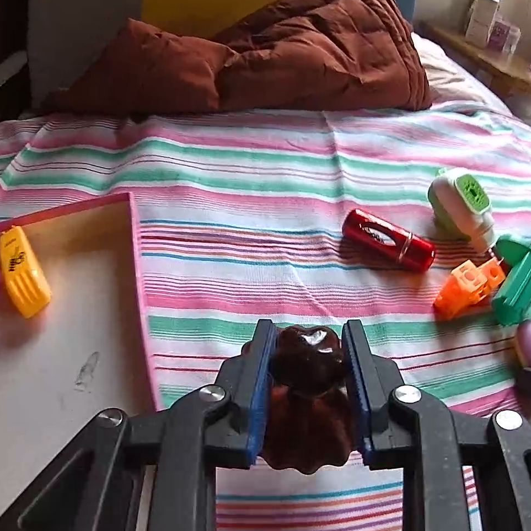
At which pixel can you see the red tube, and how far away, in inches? (x=388, y=240), 9.5 inches
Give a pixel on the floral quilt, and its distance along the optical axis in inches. Not in this picture.
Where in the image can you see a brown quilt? (x=294, y=58)
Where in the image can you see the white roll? No white roll in view.
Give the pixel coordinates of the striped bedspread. (x=261, y=184)
